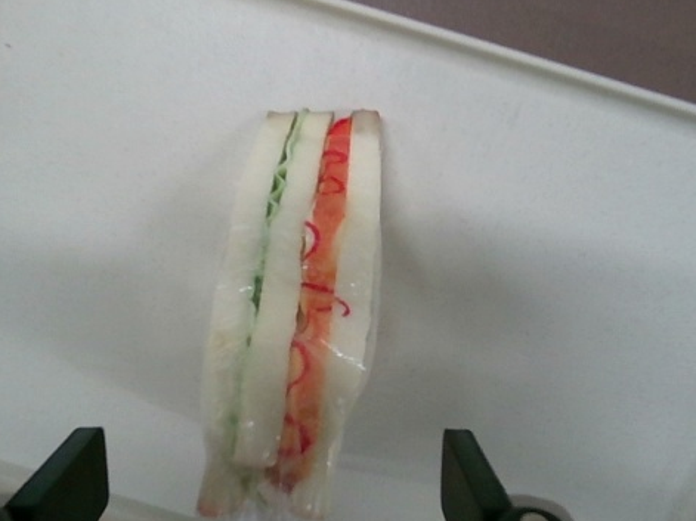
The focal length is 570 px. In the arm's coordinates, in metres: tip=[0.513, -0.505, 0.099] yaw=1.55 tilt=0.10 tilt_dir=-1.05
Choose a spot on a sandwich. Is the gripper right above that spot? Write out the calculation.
Sandwich: at (296, 321)
Going straight down, the gripper lands at: (279, 437)
Offset right in the image ≈ 0.003 m
Offset up in the image ≈ 0.028 m
Image right, in the arm's axes = (cos(yaw), sin(yaw)) = (cos(1.55), sin(1.55)) = (0.021, 1.000)
Image up, in the arm's axes = (-sin(yaw), cos(yaw)) = (-1.000, 0.021)
Move = offset right × image right + offset up × image up = 0.003 × (0.021, 1.000) + 0.028 × (-1.000, 0.021) = (-0.028, 0.004) m
New position = tip + move = (0.513, -0.505) + (-0.028, 0.004) = (0.485, -0.501) m
Distance to move = √((-0.028)² + 0.004²) = 0.028 m
Lined up (within 0.02 m)? 0.028 ≥ 0.02, so no
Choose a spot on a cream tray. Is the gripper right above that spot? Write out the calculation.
Cream tray: at (68, 188)
Going straight down, the gripper lands at: (279, 437)
Offset right in the image ≈ -0.104 m
Offset up in the image ≈ 0.062 m
Image right, in the arm's axes = (cos(yaw), sin(yaw)) = (cos(1.55), sin(1.55)) = (0.021, 1.000)
Image up, in the arm's axes = (-sin(yaw), cos(yaw)) = (-1.000, 0.021)
Move = offset right × image right + offset up × image up = -0.104 × (0.021, 1.000) + 0.062 × (-1.000, 0.021) = (-0.064, -0.103) m
New position = tip + move = (0.513, -0.505) + (-0.064, -0.103) = (0.449, -0.608) m
Distance to move = √((-0.064)² + (-0.103)²) = 0.121 m
Lined up (within 0.02 m)? 0.121 ≥ 0.02, so no
